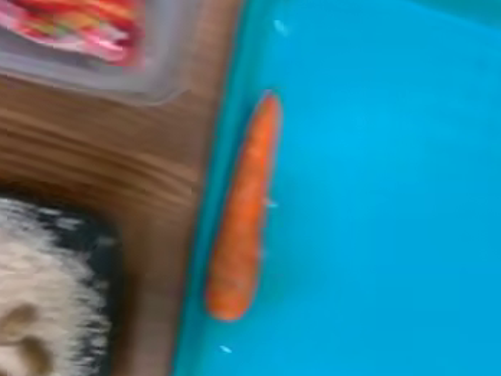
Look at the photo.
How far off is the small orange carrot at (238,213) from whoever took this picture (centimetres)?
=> Around 26.0 centimetres.
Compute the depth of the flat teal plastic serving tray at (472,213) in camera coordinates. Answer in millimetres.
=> Estimated at 296 millimetres.
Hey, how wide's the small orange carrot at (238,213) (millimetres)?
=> I'd say 22 millimetres.
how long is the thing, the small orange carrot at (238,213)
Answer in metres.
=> Estimated 0.131 metres.
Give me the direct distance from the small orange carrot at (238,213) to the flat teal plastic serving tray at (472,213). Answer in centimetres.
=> My estimate is 14.9 centimetres.
